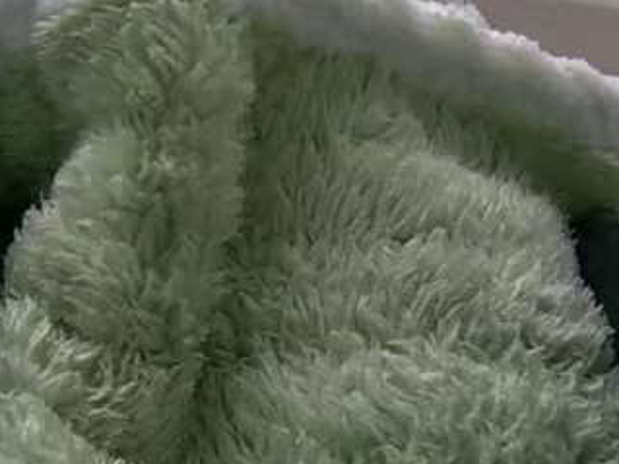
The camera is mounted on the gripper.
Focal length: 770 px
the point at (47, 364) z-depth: 6 centimetres
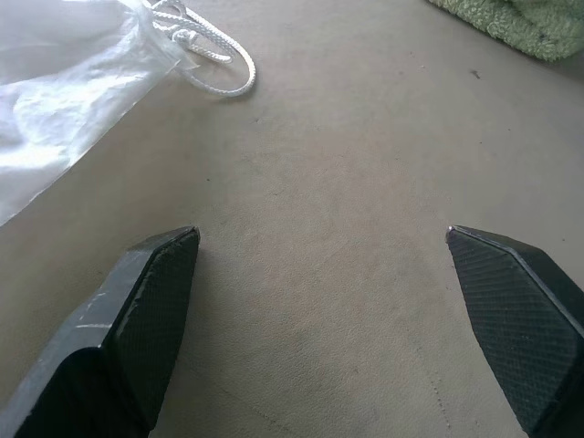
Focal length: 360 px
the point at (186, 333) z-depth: 9 centimetres
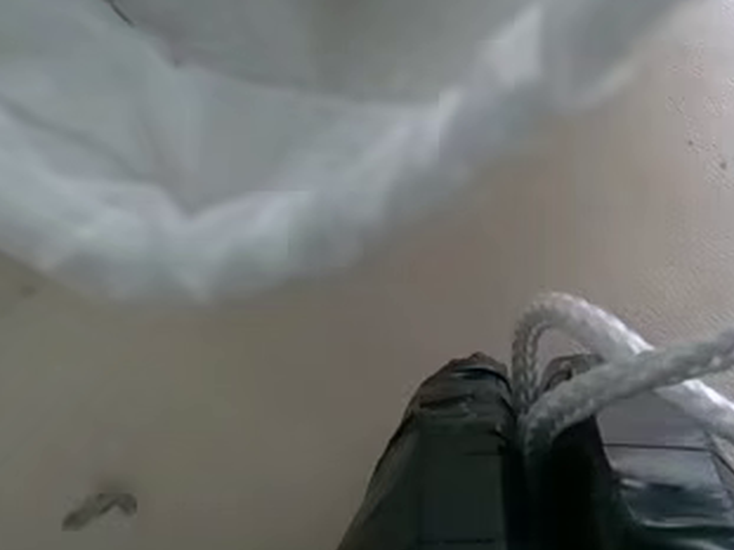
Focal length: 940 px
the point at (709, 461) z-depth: 7 centimetres
